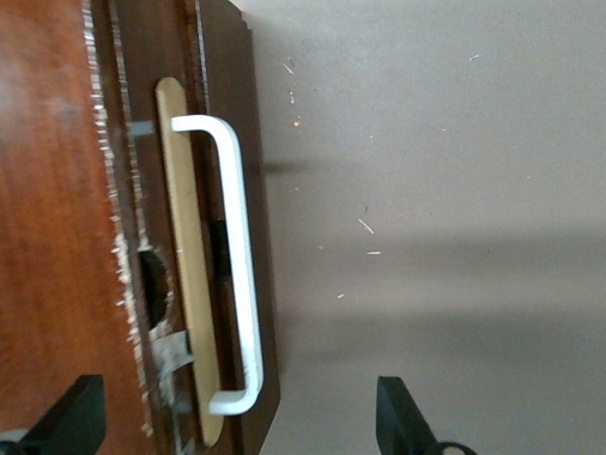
Lateral offset direction of the white handle relative to the TCP: left or right?
a. left
b. right
Answer:
a
Guess how far the white handle is from the lens.
a. 10.2 centimeters
b. 40.2 centimeters
c. 16.2 centimeters
d. 25.5 centimeters
Answer:
d
tell me up or down in the wrist image to point at the white handle
a. down
b. up
Answer:
a
